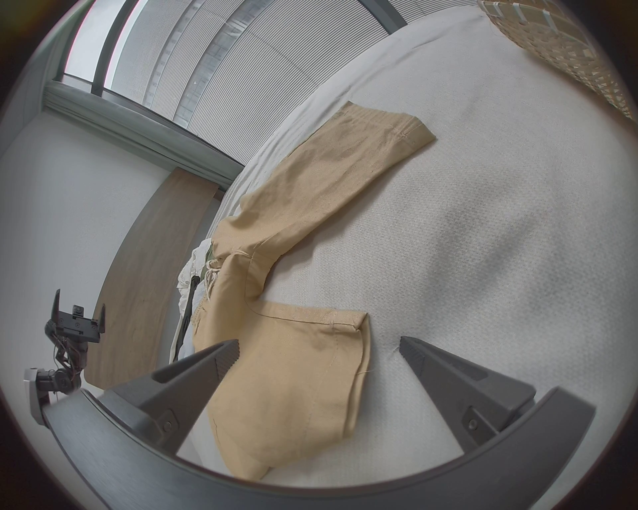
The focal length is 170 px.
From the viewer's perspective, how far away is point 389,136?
128 millimetres

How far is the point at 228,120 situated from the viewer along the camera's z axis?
91.7 centimetres

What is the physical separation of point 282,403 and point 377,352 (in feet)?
0.320

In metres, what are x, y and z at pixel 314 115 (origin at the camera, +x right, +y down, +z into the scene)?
(-0.010, -0.354, 0.359)

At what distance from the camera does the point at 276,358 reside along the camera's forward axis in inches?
5.50

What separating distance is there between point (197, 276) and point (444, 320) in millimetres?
625

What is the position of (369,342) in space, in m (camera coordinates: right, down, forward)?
(0.029, 0.049, 0.089)

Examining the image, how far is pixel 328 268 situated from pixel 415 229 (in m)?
0.069

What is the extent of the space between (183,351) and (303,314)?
44.6 centimetres

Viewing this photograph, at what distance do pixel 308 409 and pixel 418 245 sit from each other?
0.129 metres

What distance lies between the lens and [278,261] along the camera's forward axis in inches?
7.82

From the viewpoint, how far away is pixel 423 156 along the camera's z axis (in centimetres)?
10.3

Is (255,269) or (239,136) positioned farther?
(239,136)

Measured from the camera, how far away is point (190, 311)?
41.2 cm

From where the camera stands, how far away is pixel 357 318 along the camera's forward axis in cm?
9.9

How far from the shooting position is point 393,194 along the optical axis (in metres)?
0.112

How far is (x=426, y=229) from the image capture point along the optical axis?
0.087 meters

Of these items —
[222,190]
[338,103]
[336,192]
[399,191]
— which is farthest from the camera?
[222,190]

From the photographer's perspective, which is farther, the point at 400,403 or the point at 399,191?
the point at 399,191

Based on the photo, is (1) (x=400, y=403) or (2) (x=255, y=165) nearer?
(1) (x=400, y=403)

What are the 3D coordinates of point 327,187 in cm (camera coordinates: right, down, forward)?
(1.0, -7.4, 17.9)

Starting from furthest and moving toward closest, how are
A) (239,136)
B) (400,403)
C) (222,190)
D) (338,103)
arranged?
(222,190)
(239,136)
(338,103)
(400,403)

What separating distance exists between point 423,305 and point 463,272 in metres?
0.025
